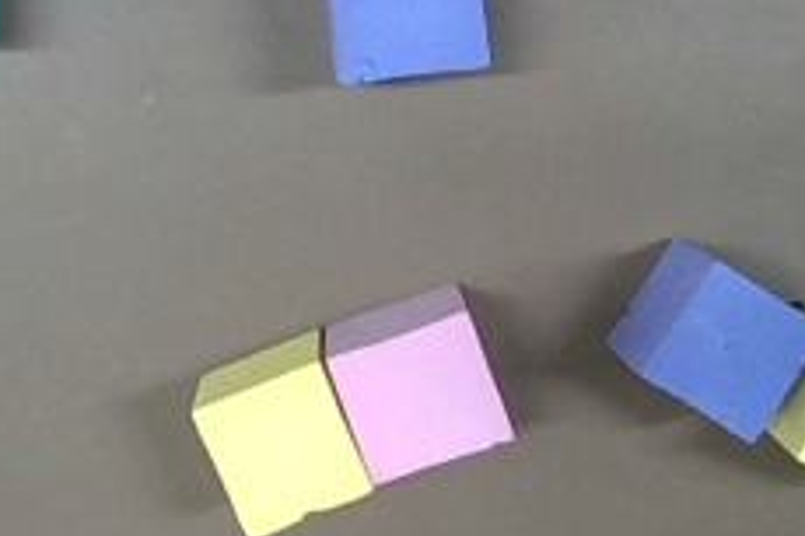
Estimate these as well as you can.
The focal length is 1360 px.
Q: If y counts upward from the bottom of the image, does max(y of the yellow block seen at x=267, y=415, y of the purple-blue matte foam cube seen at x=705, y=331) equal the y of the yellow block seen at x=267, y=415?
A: no
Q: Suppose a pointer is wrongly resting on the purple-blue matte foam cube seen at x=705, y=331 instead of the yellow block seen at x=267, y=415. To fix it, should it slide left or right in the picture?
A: left
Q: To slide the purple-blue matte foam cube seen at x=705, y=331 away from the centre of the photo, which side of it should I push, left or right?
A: left
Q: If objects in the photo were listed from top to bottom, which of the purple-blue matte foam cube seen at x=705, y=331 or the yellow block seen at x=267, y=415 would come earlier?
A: the purple-blue matte foam cube
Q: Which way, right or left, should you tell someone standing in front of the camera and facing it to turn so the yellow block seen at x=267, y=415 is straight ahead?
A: right
